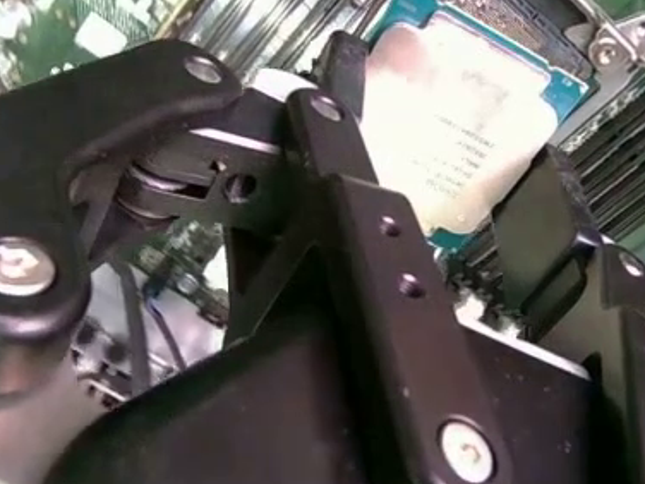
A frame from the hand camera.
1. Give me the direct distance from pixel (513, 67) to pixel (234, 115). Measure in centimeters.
6.4 centimeters
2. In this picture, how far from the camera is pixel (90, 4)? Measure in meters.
0.212 meters
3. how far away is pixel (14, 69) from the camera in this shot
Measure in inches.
9.0 inches
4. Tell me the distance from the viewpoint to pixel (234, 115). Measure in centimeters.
11.1 centimeters
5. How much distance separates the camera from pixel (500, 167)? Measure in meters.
0.151 meters
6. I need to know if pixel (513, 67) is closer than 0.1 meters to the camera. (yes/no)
no
